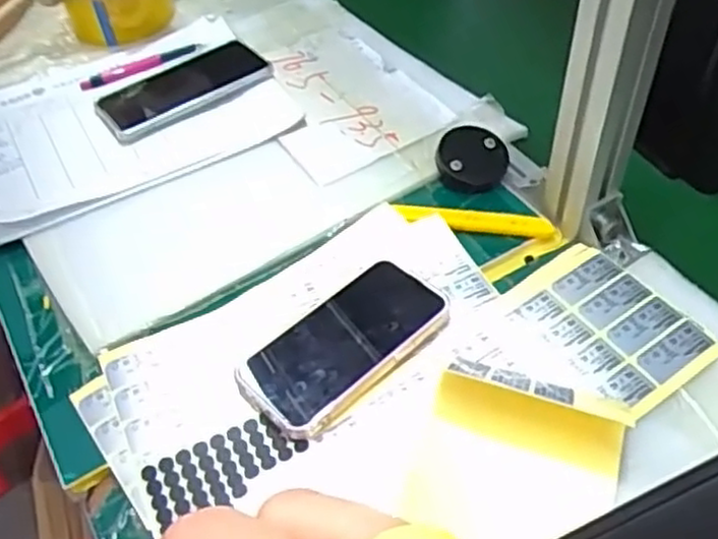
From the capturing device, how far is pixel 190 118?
0.695m

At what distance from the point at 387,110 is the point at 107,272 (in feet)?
0.953

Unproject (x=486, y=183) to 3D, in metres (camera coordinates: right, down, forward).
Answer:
(0.106, -0.072, 0.624)

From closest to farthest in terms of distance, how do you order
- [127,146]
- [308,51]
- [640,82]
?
[640,82]
[127,146]
[308,51]

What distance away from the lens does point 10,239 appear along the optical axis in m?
0.605

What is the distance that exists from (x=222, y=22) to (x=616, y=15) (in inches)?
18.45

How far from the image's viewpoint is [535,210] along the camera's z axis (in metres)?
0.596

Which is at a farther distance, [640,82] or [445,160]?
[445,160]

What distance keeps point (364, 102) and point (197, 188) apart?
178 millimetres

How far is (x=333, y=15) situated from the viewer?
81.1 cm

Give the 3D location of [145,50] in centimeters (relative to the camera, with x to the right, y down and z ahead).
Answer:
(-22.6, -23.3, 79.4)

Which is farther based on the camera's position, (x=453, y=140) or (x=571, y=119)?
(x=453, y=140)

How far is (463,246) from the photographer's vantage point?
0.576m

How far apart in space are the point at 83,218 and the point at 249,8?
348mm

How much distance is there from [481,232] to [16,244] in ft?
1.220

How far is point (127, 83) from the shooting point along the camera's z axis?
2.465 ft

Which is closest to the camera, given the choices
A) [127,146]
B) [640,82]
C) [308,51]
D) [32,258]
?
[640,82]

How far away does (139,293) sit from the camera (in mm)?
642

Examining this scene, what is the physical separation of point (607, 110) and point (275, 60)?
14.80 inches

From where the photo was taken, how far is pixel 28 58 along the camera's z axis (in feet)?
2.643

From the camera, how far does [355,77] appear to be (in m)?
0.734

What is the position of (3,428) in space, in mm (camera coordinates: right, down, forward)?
(-577, 258, 1214)

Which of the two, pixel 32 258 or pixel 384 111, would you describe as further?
pixel 384 111
